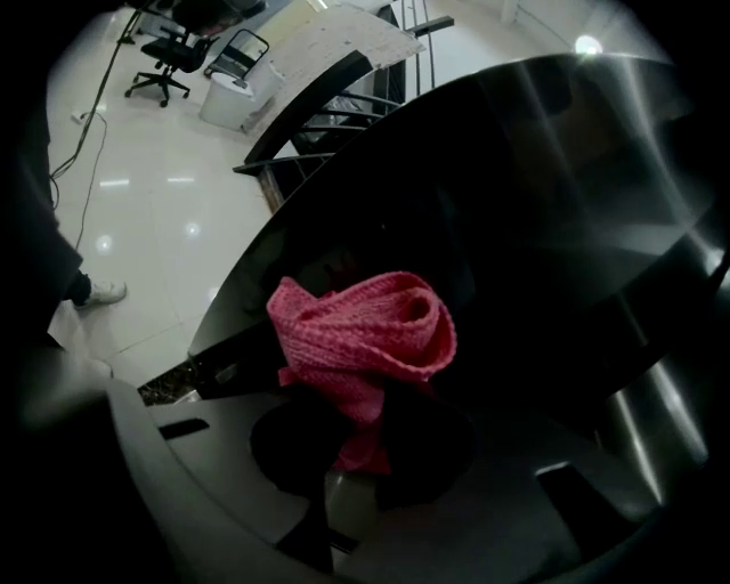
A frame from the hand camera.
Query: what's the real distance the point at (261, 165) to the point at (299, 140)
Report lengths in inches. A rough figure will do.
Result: 48
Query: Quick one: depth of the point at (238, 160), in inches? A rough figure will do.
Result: 44
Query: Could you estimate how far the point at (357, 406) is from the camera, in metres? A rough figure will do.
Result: 0.08
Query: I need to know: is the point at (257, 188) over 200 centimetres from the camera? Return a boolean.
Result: False
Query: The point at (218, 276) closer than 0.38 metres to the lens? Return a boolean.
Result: False
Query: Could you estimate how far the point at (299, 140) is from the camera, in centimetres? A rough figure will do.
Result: 188
